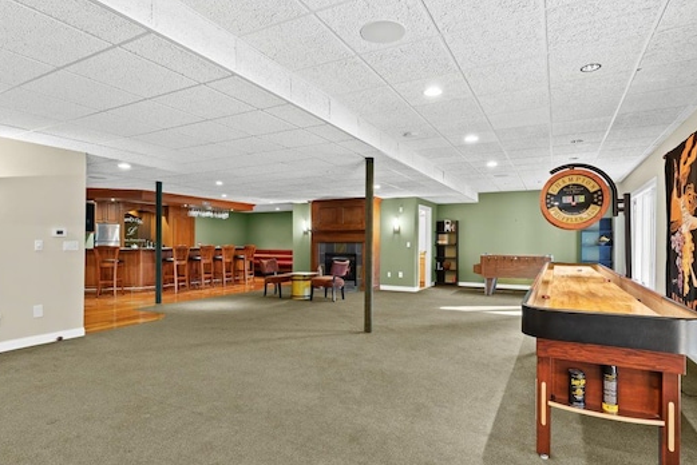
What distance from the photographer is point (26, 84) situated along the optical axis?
3.26 metres

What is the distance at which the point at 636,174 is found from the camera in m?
7.72

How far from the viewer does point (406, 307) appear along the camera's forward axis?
25.0 ft

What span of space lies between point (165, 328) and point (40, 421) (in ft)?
9.84

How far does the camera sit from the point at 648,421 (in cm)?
214

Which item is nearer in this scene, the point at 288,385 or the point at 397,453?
the point at 397,453

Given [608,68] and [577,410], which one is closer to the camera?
[577,410]

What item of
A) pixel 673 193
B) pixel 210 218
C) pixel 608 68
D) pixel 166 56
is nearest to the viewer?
pixel 166 56

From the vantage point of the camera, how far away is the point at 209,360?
164 inches

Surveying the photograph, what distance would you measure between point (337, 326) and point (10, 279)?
4.02 metres

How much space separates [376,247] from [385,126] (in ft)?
20.1

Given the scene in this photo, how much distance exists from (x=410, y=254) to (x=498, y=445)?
26.6 ft

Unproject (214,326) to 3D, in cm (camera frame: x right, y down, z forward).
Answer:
(-192, 136, 580)

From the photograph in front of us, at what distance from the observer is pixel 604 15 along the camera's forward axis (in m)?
2.51

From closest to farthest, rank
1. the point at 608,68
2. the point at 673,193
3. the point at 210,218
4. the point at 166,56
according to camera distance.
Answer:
the point at 166,56 → the point at 608,68 → the point at 673,193 → the point at 210,218

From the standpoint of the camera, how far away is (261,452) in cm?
234

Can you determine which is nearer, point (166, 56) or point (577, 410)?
point (577, 410)

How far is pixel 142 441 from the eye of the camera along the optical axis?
2450 mm

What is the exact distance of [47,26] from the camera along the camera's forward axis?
237 centimetres

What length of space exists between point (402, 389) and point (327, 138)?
277 cm

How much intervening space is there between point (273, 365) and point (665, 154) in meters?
5.40

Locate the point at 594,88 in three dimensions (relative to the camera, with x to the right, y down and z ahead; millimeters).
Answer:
(2213, -1291, 3712)

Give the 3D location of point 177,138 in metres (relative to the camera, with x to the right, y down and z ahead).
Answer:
(-2.07, -1.14, 4.92)
